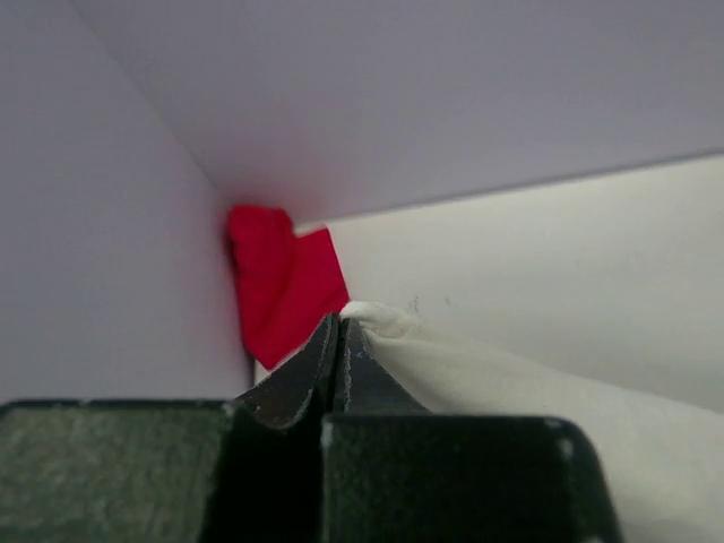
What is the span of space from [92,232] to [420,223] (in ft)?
1.566

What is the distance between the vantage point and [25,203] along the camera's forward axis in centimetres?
31.4

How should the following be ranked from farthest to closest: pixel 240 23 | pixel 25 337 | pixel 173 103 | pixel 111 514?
pixel 173 103 → pixel 240 23 → pixel 25 337 → pixel 111 514

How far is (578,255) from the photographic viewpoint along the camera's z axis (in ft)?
2.126

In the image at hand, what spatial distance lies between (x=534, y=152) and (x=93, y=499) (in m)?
0.702

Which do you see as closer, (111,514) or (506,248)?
(111,514)

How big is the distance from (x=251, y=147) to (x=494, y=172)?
365mm

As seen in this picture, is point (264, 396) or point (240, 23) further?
point (240, 23)

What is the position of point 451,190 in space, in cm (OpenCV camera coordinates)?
(14.8, -13.5, 71.4)

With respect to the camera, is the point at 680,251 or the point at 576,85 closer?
the point at 576,85

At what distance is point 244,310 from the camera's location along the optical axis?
2.166 ft

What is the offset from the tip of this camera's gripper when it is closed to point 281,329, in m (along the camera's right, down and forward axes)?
(-0.110, 0.064, 0.501)

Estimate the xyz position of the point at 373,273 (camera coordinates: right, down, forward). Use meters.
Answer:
(0.021, -0.002, 0.696)

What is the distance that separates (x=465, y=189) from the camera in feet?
2.342

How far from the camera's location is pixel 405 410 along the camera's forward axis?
0.075 m

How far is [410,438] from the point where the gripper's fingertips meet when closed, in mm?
117

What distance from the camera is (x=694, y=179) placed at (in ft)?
2.192

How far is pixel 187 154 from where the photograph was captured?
1.911ft

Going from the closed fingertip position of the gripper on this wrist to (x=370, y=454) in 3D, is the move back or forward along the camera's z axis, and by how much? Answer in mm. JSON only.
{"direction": "back", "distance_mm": 118}

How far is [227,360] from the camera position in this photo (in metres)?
0.606

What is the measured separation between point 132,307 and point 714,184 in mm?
802

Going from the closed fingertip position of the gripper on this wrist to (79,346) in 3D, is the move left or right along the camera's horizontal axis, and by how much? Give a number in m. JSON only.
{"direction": "left", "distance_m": 0.215}

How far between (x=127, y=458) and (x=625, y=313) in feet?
2.237

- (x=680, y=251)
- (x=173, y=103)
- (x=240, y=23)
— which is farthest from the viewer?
(x=680, y=251)

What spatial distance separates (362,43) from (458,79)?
0.415 feet

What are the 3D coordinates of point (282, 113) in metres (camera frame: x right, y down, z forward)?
(-0.096, -0.199, 0.545)

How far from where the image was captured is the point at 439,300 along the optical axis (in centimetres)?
65.7
